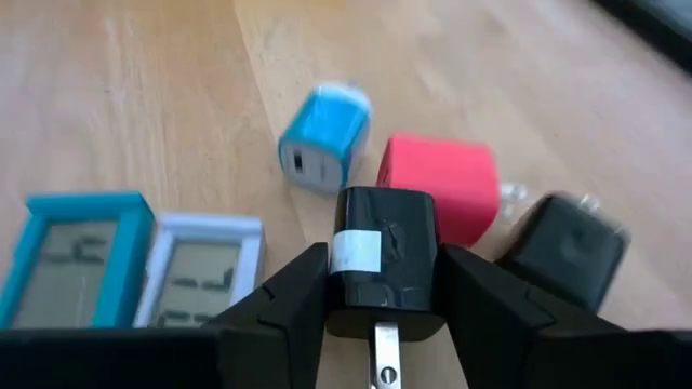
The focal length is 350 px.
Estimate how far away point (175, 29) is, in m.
0.200
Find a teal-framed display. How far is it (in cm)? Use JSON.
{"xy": [76, 279], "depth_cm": 10.3}
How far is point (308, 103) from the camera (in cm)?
14.1
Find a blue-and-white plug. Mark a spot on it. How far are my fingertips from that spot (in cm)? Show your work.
Where the fingertips would meet: pixel (382, 255), depth ~ 10.9 cm
Blue-and-white plug: pixel (322, 139), depth ~ 12.9 cm
Forward = object depth - fingertip depth = 12.9 - 10.9 = 2.0 cm
Right of the fingertips ~ -2.0 cm
Down from the fingertips ~ -3.9 cm
Distance = sqrt(forward**2 + right**2 + down**2) = sqrt(2.0**2 + (-2.0)**2 + (-3.9)**2) = 4.8 cm
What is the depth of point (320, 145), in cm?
12.9
